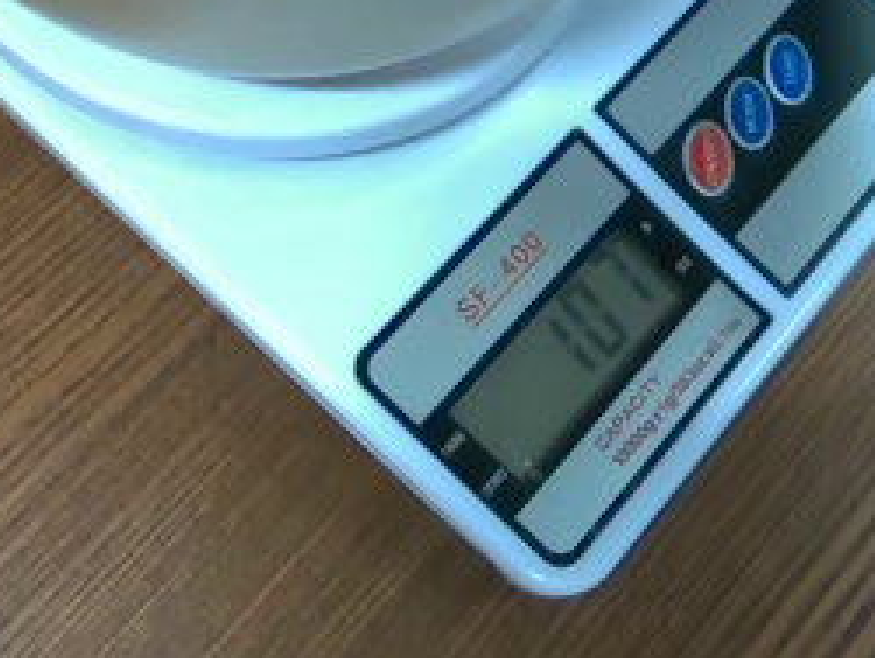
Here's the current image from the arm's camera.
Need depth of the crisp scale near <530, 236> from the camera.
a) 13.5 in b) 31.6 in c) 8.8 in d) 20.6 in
c
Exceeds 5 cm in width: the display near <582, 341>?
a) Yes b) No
b
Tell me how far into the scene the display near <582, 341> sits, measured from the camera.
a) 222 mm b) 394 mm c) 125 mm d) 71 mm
a
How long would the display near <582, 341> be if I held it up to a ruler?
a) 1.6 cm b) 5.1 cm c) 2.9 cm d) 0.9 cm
b
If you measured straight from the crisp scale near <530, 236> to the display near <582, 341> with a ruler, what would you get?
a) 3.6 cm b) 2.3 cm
b
